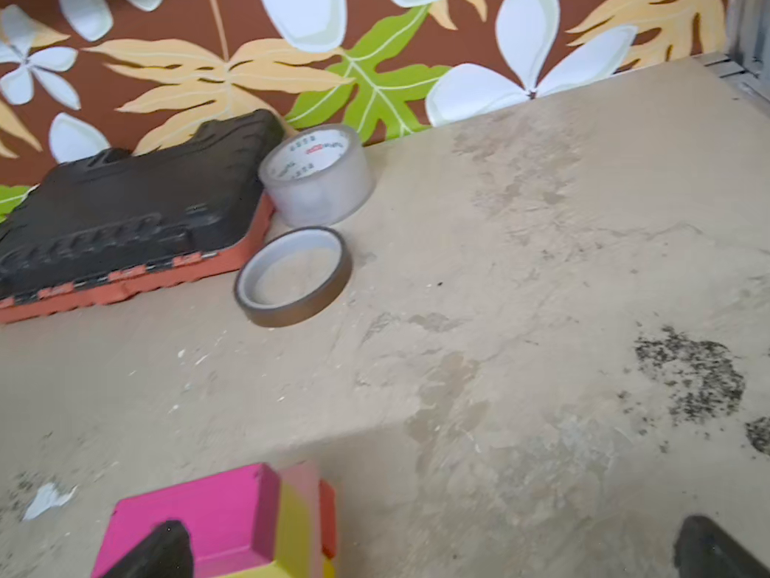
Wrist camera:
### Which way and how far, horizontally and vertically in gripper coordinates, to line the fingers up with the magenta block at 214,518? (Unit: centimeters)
Left: 7 centimeters, down: 6 centimeters

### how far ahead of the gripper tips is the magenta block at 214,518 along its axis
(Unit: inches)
2 inches

